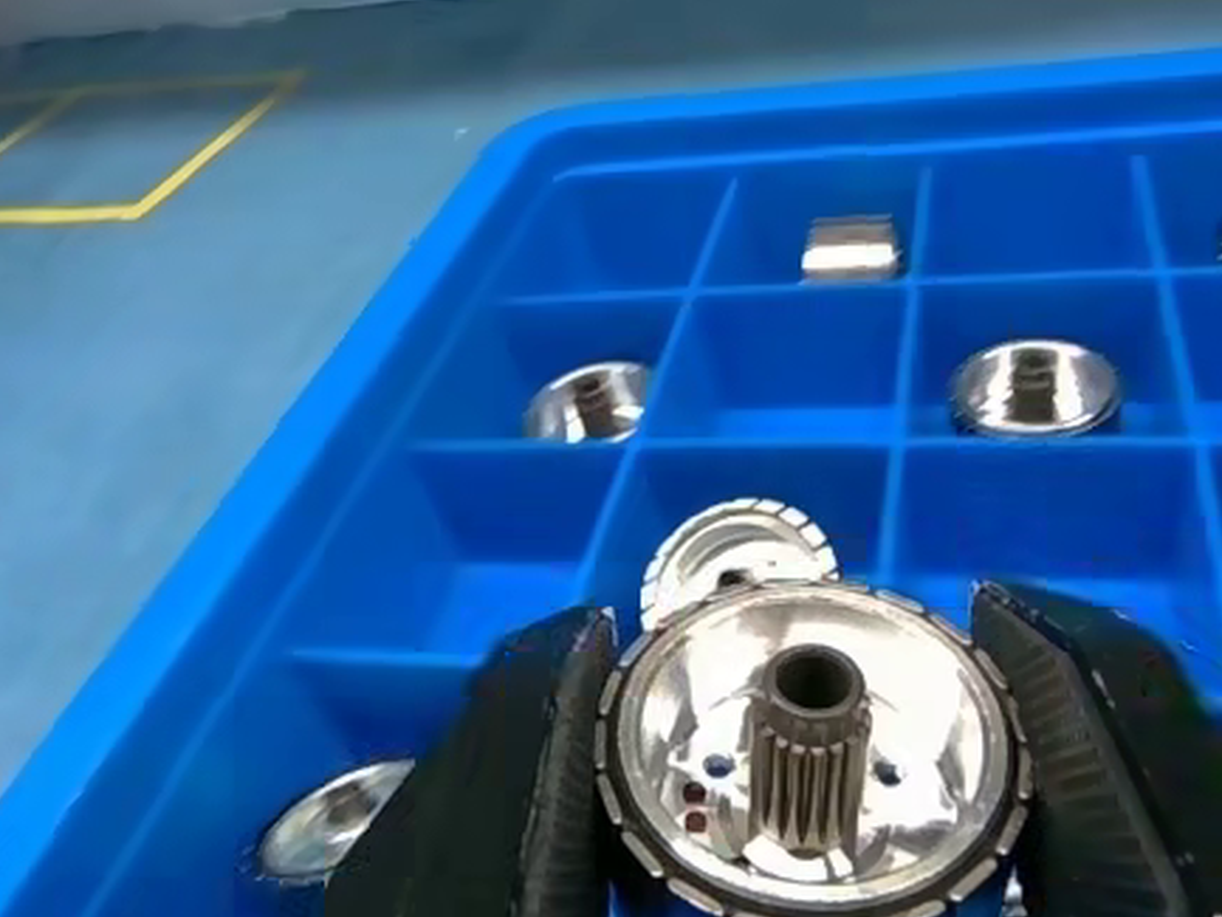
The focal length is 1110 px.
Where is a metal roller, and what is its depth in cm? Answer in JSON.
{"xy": [802, 825], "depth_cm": 8.1}
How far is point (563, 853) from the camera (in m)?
0.070
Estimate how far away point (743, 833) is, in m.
0.083
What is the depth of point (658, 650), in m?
0.092
